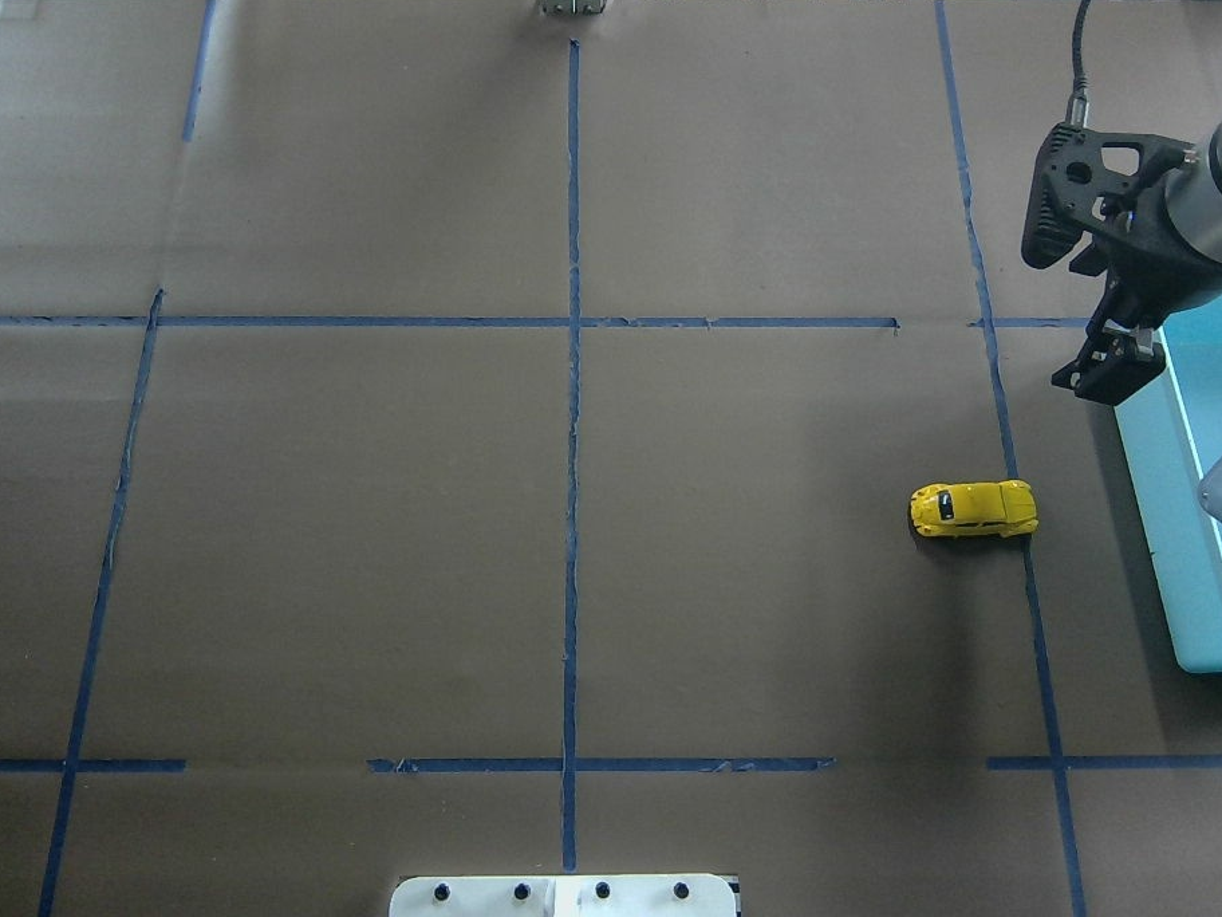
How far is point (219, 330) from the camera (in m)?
0.89
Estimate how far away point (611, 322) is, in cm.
89.7
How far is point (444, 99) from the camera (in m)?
0.99
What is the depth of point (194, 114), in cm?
97.7
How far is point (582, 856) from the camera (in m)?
0.73
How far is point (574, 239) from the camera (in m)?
0.93
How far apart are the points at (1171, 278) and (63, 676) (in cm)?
85.3
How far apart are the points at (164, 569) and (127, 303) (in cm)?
26.8
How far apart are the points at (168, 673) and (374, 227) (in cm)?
45.4
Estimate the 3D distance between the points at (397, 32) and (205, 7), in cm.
21.5
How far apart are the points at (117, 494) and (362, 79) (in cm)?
49.2
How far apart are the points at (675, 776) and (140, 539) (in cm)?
50.3
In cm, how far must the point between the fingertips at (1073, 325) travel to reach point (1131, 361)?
12.0
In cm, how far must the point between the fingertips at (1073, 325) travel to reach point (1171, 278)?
15.4
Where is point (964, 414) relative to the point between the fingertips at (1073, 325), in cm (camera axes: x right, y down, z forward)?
-0.7, 6.1, 18.6
